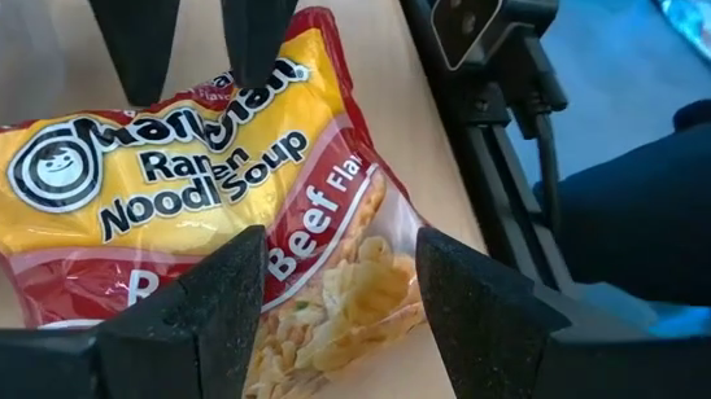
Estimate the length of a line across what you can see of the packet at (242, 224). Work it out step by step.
Actual size ≈ 9.7 cm
Edge pixels: (22, 303), (390, 172)
Size in pixels = √((390 − 22)² + (303 − 172)²) = 391 px
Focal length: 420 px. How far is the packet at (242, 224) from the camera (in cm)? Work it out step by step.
Depth = focal length × actual size ÷ size in pixels = 420 × 9.7 ÷ 391 = 10.4 cm
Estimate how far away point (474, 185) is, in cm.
17.2
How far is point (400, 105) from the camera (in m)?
0.185
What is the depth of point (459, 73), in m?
0.196
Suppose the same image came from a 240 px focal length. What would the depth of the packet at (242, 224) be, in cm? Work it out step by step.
Depth = focal length × actual size ÷ size in pixels = 240 × 9.7 ÷ 391 = 6.0 cm
